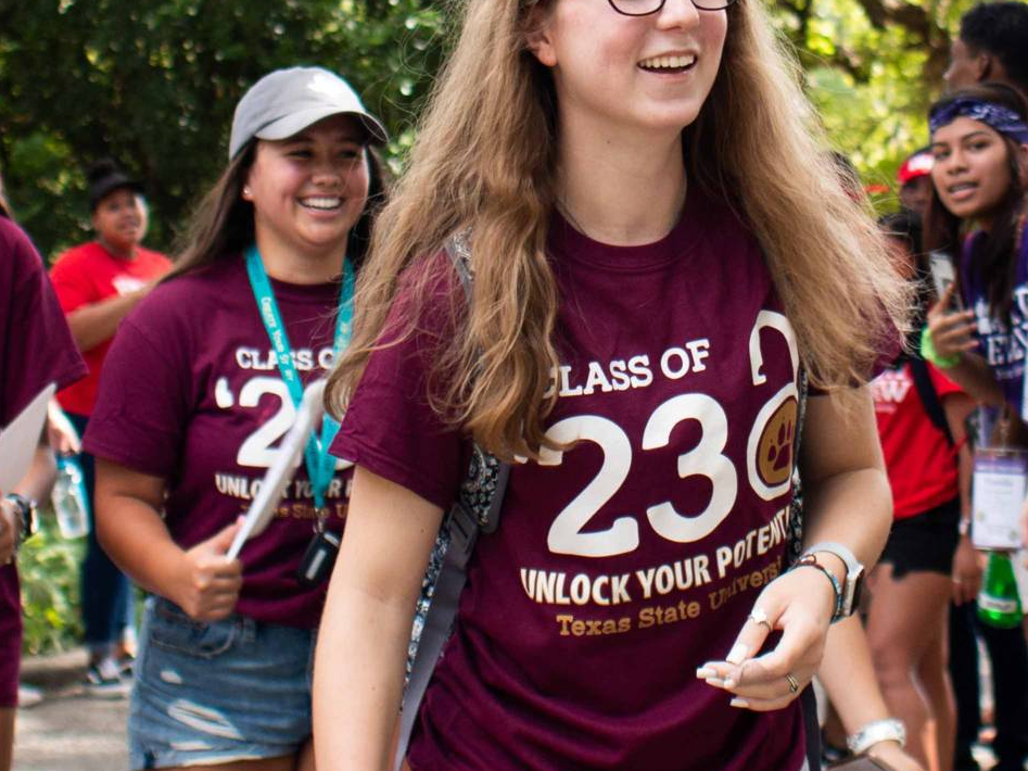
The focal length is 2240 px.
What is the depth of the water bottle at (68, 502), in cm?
519.9
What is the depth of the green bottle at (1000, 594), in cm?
703.9
